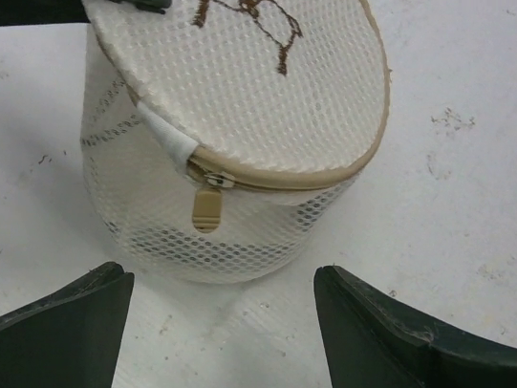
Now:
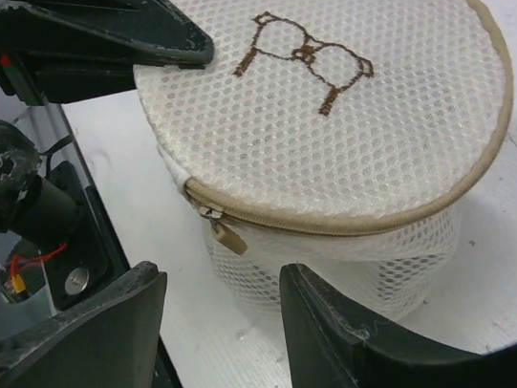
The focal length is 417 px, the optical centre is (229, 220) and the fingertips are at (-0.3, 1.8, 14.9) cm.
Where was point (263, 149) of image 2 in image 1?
[249, 109]
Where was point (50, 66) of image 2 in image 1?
out of view
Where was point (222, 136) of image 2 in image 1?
[210, 96]
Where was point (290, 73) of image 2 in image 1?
[244, 26]
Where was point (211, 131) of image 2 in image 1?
[199, 91]
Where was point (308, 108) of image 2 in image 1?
[270, 67]
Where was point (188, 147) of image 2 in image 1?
[189, 110]
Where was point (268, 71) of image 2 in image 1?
[226, 23]
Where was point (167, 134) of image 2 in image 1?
[162, 93]
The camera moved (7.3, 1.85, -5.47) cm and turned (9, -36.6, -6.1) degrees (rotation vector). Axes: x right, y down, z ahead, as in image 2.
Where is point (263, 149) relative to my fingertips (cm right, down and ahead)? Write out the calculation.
Match in image 1: (249, 109)
Lens distortion: small
With the camera's turn undone = (249, 109) rotated by (-9, 36.6, 6.1) degrees = (577, 178)
Parallax in x = 577 - 263 = 314 px
Pixels from centre = 577 - 229 = 348 px
Depth = (focal length * move right - pixels from centre * move ahead) / parallax = (417 * 7.3 - 348 * (-5.47)) / 314 = (3044.1 - (-1903.56)) / 314 = 4947.66 / 314 = 15.8 cm
Right of the camera = (x - centre x) * depth / focal length = (263 - 229) * 15.8 / 417 = 1.3 cm
Down from the camera = (y - centre y) * depth / focal length = (149 - 220) * 15.8 / 417 = -2.7 cm
From the fingertips = (right, down, depth) - fingertips = (1.3, -2.7, 15.8) - (-0.3, 1.8, 14.9) = (1.6, -4.5, 0.9) cm
Between the fingers? no
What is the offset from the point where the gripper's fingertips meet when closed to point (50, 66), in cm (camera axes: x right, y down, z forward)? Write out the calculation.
Match in image 1: out of view, so can't triangulate
Depth by eye ≈ 17.9 cm
Right of the camera = (x - centre x) * depth / focal length = (50 - 229) * 17.9 / 417 = -7.7 cm
Down from the camera = (y - centre y) * depth / focal length = (66 - 220) * 17.9 / 417 = -6.6 cm
From the fingertips = (right, down, depth) - fingertips = (-7.7, -6.6, 17.9) - (-0.3, 1.8, 14.9) = (-7.4, -8.4, 3.0) cm
Between the fingers? no
